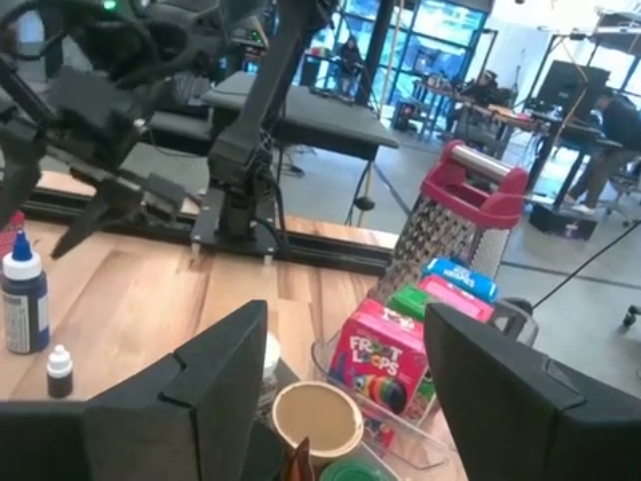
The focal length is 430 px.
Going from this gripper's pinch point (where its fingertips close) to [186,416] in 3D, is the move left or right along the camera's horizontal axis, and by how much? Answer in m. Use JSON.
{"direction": "left", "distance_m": 0.027}

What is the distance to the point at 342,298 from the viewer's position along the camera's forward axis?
2.003 ft

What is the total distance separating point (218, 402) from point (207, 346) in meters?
0.01

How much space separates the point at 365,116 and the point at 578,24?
4.28m

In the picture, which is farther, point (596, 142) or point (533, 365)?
point (596, 142)

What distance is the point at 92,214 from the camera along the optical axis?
1.144 feet

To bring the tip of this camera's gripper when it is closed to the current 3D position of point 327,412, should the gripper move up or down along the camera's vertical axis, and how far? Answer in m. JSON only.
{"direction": "down", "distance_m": 0.091}

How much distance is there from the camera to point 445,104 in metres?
4.72

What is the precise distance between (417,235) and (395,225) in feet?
8.57

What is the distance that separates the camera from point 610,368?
220.2 cm

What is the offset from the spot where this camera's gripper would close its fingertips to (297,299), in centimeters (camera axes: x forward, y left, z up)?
(47.1, 4.1, -6.0)

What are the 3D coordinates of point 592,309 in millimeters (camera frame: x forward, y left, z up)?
(2786, -1751, -444)

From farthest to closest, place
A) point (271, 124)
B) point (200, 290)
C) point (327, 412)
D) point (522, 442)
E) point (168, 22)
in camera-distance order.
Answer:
point (271, 124), point (200, 290), point (168, 22), point (327, 412), point (522, 442)

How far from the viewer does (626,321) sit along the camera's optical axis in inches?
106.24

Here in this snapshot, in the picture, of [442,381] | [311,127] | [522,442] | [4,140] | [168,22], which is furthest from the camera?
[311,127]

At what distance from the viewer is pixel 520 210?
506mm

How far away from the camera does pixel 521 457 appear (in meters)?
0.07

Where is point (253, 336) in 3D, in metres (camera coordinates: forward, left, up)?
(0.087, 0.014, -0.019)

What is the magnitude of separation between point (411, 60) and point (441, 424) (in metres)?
4.79

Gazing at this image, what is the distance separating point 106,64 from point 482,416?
401 mm

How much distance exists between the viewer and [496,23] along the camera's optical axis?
444.9 centimetres

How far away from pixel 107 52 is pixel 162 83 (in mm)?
53

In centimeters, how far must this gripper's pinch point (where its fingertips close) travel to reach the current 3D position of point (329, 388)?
19.8

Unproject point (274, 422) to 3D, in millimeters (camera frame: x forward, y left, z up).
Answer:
(255, 27, -108)

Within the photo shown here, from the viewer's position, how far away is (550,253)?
3.53 meters

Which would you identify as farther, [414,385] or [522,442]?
[414,385]

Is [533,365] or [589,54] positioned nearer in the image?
[533,365]
